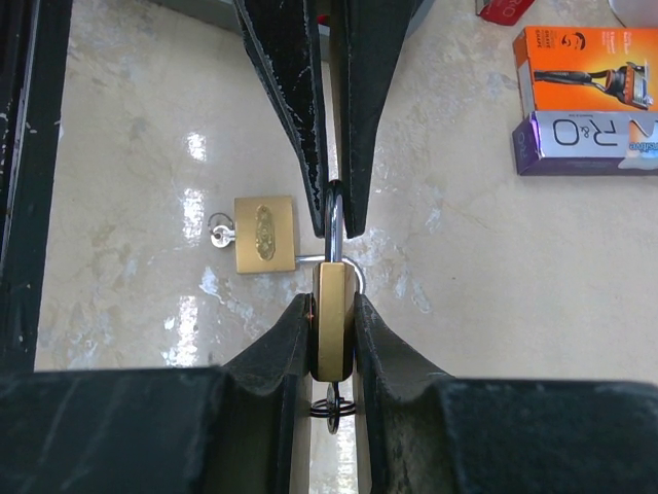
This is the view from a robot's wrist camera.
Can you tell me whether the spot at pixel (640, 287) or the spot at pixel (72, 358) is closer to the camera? The spot at pixel (72, 358)
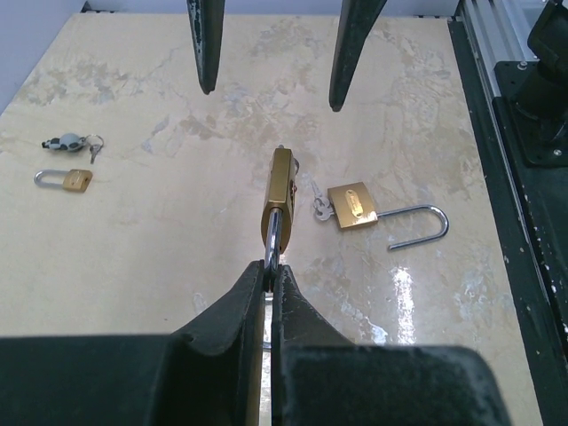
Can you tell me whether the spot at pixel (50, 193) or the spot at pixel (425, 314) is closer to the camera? The spot at pixel (425, 314)
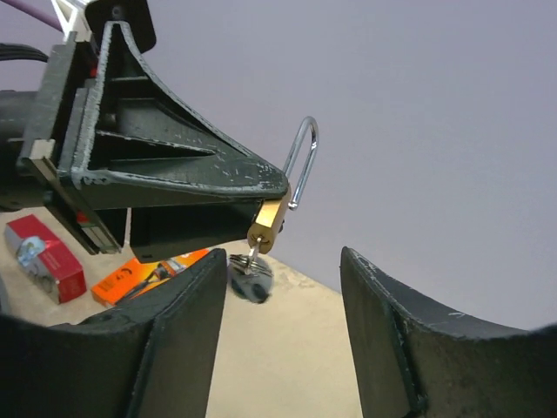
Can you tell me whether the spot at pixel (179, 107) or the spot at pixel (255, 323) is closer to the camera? The spot at pixel (179, 107)
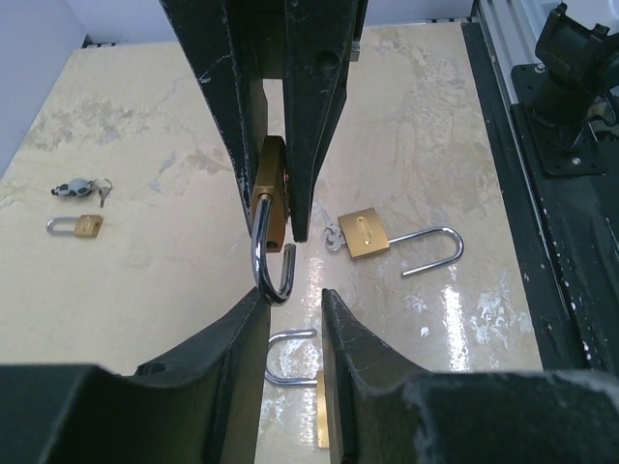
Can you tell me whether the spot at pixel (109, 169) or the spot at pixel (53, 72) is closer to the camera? The spot at pixel (109, 169)
